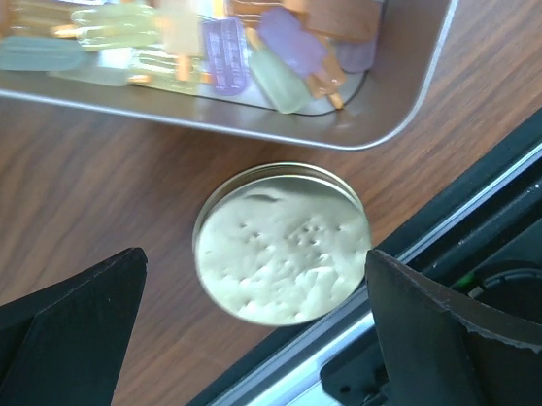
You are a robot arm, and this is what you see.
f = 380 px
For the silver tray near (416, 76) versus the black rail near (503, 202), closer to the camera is the silver tray.
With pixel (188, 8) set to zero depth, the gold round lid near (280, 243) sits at 3.9 centimetres.
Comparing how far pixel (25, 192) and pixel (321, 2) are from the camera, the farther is pixel (25, 192).
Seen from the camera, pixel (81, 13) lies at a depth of 13.0 centimetres.
